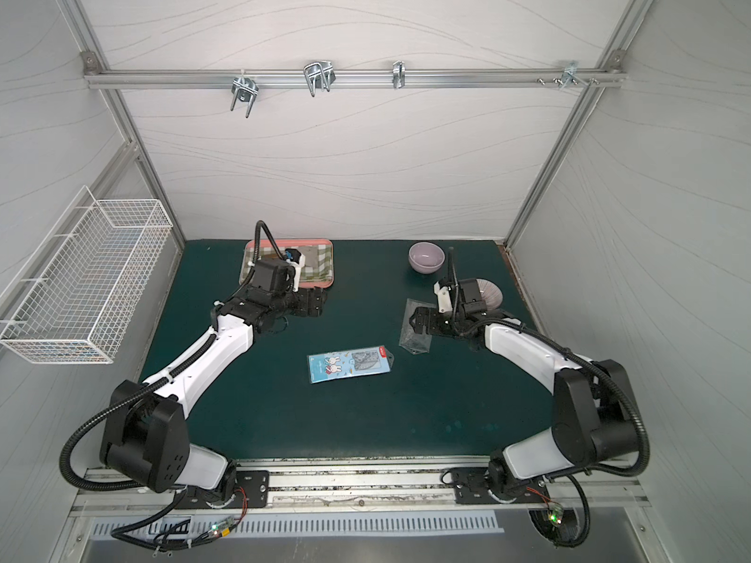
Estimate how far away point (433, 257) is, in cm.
114.7
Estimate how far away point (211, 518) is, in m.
0.718
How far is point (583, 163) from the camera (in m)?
0.927
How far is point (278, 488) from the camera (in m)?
0.763
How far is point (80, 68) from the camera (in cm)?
77.3
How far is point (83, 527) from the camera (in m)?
0.707
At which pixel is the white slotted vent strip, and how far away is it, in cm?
(241, 524), 71.3 cm
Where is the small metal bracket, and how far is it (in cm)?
(399, 79), 79.4 cm
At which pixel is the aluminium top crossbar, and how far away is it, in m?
(93, 78), 0.781 m
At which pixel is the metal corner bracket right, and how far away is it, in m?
(570, 69), 0.778 m
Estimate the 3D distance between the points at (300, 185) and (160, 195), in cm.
43.4
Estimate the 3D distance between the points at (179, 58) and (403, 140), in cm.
60.1
